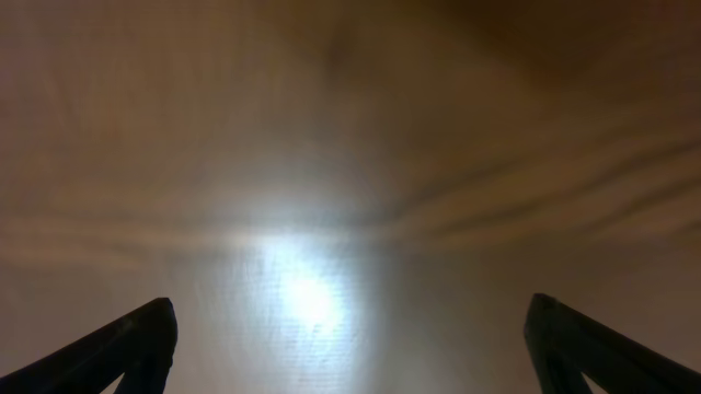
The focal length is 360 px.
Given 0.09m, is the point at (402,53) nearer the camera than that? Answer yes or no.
No.

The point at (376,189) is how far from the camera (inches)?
Around 7in.

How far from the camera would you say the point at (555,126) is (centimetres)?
Around 17cm.

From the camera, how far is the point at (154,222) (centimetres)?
Around 20cm.

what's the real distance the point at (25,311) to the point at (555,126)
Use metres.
Around 0.33m.

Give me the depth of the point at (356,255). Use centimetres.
Around 20cm.

